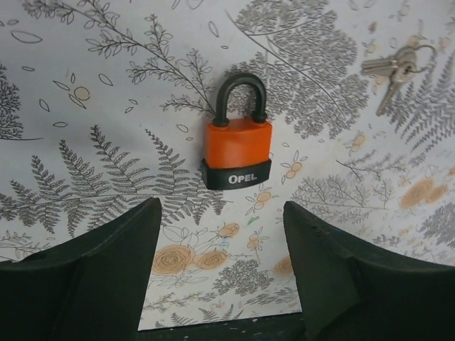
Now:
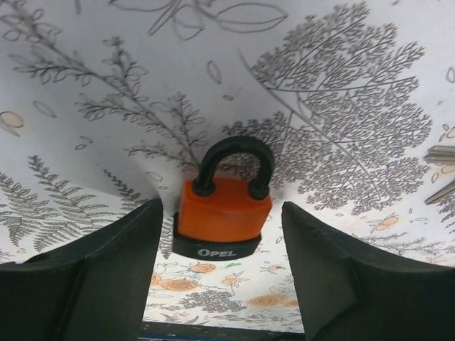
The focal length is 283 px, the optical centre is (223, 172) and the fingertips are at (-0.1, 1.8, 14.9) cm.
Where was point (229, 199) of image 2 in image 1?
[241, 126]
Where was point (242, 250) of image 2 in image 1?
[261, 173]
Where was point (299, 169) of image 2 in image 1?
[282, 100]
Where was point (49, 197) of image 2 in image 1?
[103, 169]
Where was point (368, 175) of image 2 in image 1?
[330, 96]
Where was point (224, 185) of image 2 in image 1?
[234, 120]
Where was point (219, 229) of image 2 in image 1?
[239, 154]
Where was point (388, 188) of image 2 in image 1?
[347, 106]
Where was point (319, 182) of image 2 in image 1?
[298, 110]
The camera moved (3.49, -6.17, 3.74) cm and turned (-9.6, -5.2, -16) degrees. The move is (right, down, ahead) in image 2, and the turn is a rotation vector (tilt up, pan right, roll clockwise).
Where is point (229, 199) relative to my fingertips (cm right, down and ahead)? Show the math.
Same point in image 1: (241, 126)
Lens distortion: small
With the camera's turn undone = (241, 126) rotated by (9.6, 5.2, 16) degrees = (288, 86)
Parallax in y = 86 - 199 = -113 px
Pixels from centre = 86 - 172 = -86 px
Depth = (focal length · move down - pixels from centre · move ahead) / parallax = (283 · (-6.17) - (-86) · 3.74) / (-113) = (-1746.11 - (-321.64)) / (-113) = -1424.47 / (-113) = 12.6 cm
Right of the camera = (x - centre x) · depth / focal length = (229 - 223) · 12.6 / 283 = 0.3 cm
Down from the camera = (y - centre y) · depth / focal length = (199 - 172) · 12.6 / 283 = 1.2 cm
From the fingertips = (right, down, depth) - fingertips = (0.3, 1.2, 12.6) - (-0.1, 1.8, 14.9) = (0.4, -0.6, -2.3) cm
Between the fingers? no
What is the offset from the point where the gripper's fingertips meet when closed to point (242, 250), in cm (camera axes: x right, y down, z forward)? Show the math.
Same point in image 1: (261, 173)
Lens distortion: small
With the camera's turn undone = (261, 173) rotated by (9.6, 5.2, 16) degrees = (293, 140)
Parallax in y = 140 - 250 = -110 px
Pixels from centre = 140 - 172 = -32 px
Depth = (focal length · move down - pixels from centre · move ahead) / parallax = (283 · (-6.17) - (-32) · 3.74) / (-110) = (-1746.11 - (-119.68)) / (-110) = -1626.43 / (-110) = 14.8 cm
Right of the camera = (x - centre x) · depth / focal length = (242 - 223) · 14.8 / 283 = 1.0 cm
Down from the camera = (y - centre y) · depth / focal length = (250 - 172) · 14.8 / 283 = 4.1 cm
From the fingertips = (right, down, depth) - fingertips = (1.0, 4.1, 14.8) - (-0.1, 1.8, 14.9) = (1.1, 2.3, -0.1) cm
Between the fingers? maybe
